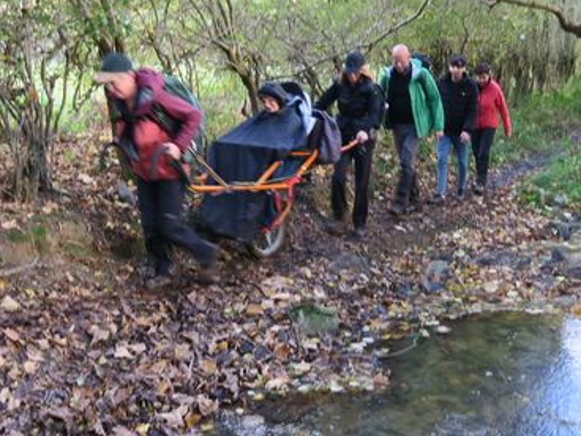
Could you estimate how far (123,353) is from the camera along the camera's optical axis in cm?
564

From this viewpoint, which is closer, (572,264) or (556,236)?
(572,264)

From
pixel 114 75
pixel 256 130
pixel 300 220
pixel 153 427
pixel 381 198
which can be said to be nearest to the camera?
pixel 153 427

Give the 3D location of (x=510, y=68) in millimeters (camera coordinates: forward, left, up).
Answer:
(23155, -7217, 4888)

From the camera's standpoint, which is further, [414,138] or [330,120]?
[414,138]

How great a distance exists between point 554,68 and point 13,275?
2446 centimetres

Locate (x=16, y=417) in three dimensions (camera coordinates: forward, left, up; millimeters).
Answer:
(4649, 1721, -1258)

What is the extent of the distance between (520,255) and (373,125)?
260 cm

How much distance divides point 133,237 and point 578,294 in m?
4.90

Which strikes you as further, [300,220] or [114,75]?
[300,220]

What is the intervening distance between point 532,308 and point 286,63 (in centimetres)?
601

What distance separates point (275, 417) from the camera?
16.7 ft

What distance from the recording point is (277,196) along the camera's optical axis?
7701 millimetres

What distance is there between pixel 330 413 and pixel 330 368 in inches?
30.1

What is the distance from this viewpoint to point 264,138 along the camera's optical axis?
7.49m

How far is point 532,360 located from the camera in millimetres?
6089

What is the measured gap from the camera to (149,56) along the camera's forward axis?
9.58 m

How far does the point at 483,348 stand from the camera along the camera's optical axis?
6.33m

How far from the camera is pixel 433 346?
20.8ft

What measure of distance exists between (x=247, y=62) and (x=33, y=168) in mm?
3840

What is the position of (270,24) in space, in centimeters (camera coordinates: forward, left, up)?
(1063, 28, 286)

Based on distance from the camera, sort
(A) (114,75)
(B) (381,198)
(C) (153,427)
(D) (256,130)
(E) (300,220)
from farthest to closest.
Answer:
(B) (381,198) > (E) (300,220) > (D) (256,130) > (A) (114,75) > (C) (153,427)

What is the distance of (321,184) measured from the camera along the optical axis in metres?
10.6
